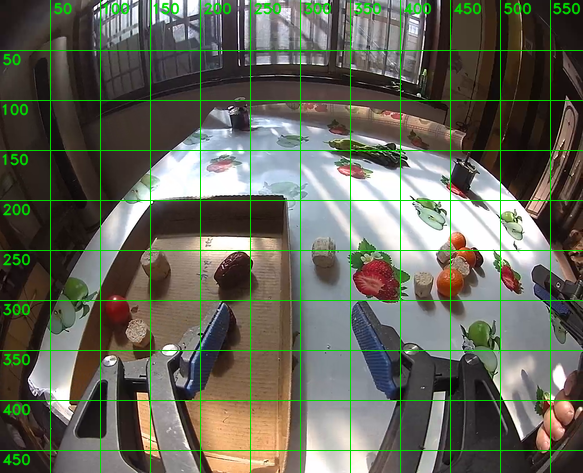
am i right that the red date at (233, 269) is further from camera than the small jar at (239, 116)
No
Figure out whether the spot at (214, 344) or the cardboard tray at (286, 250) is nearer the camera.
The spot at (214, 344)
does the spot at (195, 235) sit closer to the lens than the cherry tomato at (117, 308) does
No
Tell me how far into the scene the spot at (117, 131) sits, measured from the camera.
45.1 in
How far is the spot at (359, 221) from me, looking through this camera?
12.4 in
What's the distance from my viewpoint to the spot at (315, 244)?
10.0 in
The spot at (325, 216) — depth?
12.6 in
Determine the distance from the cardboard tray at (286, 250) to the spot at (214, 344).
6.0 in
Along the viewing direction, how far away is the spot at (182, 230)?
11.4 in
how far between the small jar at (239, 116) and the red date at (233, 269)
21.2 in
